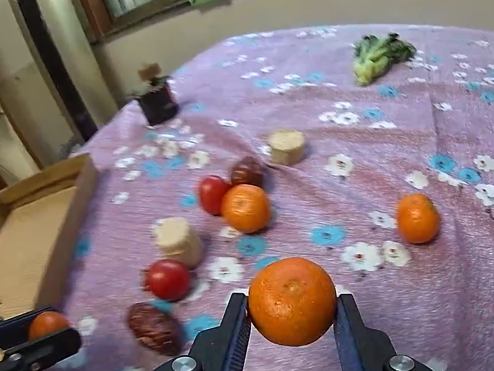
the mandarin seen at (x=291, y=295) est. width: 1.2 inches
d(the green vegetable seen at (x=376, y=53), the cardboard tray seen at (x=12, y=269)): 21.7 inches
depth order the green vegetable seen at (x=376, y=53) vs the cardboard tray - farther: the green vegetable
